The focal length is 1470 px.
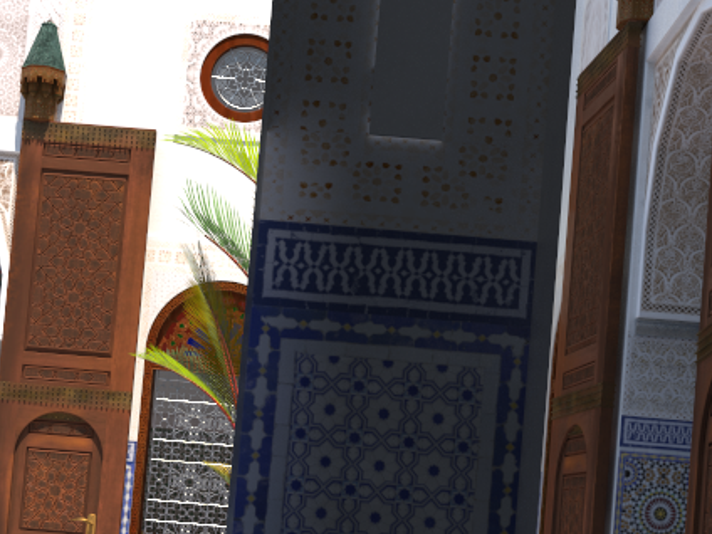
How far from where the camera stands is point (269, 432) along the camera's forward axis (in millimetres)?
1626

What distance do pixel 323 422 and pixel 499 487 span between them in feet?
0.68

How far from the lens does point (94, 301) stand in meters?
6.24

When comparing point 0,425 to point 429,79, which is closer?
point 429,79

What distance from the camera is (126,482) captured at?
6.16 meters

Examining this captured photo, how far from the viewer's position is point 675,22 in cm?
438

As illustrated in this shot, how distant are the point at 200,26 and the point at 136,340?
55.2 inches

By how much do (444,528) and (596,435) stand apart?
117 inches

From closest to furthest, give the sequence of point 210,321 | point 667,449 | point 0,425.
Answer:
point 667,449, point 210,321, point 0,425

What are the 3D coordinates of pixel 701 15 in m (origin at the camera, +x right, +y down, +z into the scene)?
(0.94, -0.67, 4.20)

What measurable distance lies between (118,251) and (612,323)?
2.49 metres

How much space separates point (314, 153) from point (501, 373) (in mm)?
324

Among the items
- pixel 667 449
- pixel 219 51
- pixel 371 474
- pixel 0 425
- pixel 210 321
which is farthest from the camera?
pixel 219 51

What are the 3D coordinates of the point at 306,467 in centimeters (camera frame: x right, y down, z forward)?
(-5, 22, 162)

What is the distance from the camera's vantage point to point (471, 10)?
1.72m

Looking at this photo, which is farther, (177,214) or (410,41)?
(177,214)

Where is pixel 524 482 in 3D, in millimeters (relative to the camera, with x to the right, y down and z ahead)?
(182, 233, 1582)

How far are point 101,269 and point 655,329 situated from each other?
8.64 ft

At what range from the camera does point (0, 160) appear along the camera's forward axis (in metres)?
6.39

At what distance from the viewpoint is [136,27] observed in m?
6.53

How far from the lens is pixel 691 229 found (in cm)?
458

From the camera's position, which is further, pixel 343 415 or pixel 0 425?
pixel 0 425

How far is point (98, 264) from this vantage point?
626 centimetres
